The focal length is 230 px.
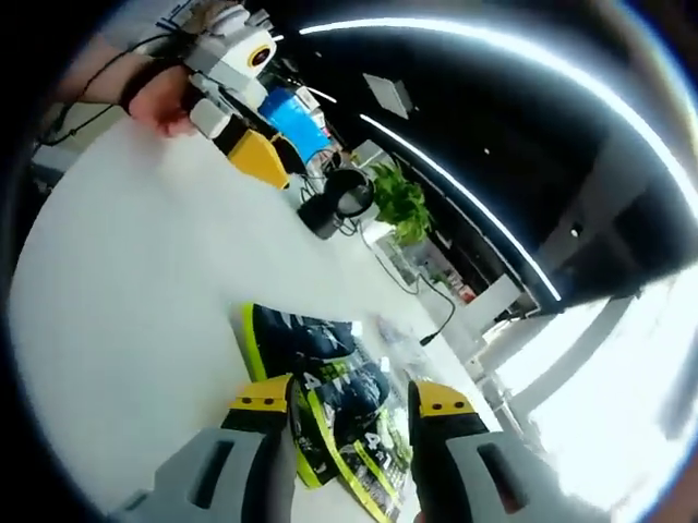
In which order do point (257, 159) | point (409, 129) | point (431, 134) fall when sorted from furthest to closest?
point (409, 129), point (431, 134), point (257, 159)

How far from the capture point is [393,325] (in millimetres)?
420

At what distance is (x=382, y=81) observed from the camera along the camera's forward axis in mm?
2936

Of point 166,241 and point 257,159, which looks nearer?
point 166,241

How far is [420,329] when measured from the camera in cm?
63.0

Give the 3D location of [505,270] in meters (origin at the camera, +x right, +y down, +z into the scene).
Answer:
(3.256, 0.043, 4.614)

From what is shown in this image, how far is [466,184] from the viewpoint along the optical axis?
12.104ft

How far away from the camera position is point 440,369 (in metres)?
0.495

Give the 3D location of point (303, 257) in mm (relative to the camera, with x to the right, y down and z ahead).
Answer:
(-76, -14, 286)

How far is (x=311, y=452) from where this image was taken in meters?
0.095

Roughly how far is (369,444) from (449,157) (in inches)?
166.66

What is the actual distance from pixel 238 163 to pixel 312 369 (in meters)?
0.151

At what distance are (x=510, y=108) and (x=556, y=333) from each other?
3.102 metres

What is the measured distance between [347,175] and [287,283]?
0.246m

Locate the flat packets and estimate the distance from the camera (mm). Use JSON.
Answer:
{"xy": [328, 381], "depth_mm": 154}

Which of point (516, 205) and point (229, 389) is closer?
point (229, 389)

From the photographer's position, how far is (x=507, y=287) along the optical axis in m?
4.618

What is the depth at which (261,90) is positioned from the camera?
41.7cm
